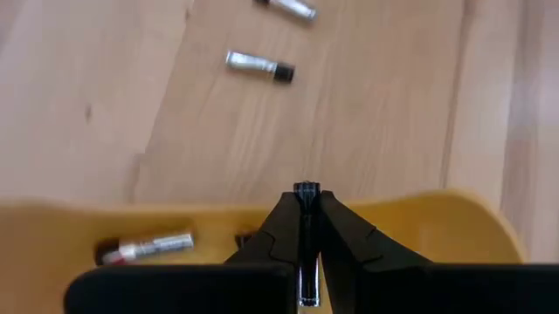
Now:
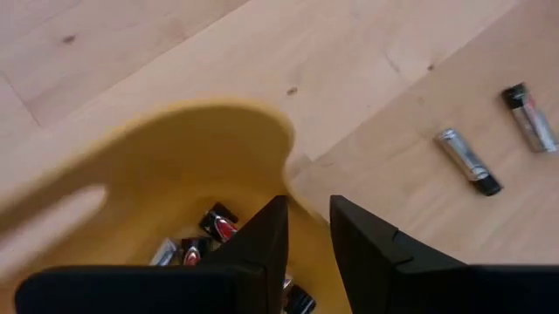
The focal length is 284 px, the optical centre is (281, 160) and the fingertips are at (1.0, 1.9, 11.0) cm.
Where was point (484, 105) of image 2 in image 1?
[246, 18]
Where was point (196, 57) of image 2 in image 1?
out of view
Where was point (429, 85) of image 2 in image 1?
[195, 31]
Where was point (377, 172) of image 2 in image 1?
[201, 122]
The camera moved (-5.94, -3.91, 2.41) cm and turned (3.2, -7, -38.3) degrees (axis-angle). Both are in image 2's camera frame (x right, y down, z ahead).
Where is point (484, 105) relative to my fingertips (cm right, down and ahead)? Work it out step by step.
Match in image 1: (246, 18)
Lens distortion: small
With the camera's turn undone = (246, 18) rotated by (-3.2, 7, 38.3) degrees = (368, 54)
Shift in x = 368 - 484 = -116 px
Pixels from centre = 368 - 281 = 87 px
Depth = (focal length * move right - pixels from centre * move ahead) / shift = (284 * (-5.94) - 87 * 2.41) / (-116) = (-1686.96 - 209.67) / (-116) = -1896.63 / (-116) = 16.4 cm
Right of the camera ~ 11.9 cm
Down from the camera ~ -3.2 cm
From the fingertips = (right, down, depth) - fingertips = (11.9, -3.2, 16.4) - (1.0, 1.9, 11.0) = (10.9, -5.1, 5.4) cm
Would closing now pinch that exact spot? no
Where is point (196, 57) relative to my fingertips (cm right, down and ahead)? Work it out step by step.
Match in image 1: out of view, so can't triangulate
Estimated depth ~ 14.7 cm
Right of the camera = (x - centre x) * depth / focal length = (196 - 281) * 14.7 / 284 = -4.4 cm
Down from the camera = (y - centre y) * depth / focal length = (57 - 160) * 14.7 / 284 = -5.3 cm
From the fingertips = (right, down, depth) - fingertips = (-4.4, -5.3, 14.7) - (1.0, 1.9, 11.0) = (-5.4, -7.2, 3.7) cm
Would closing now pinch that exact spot? no
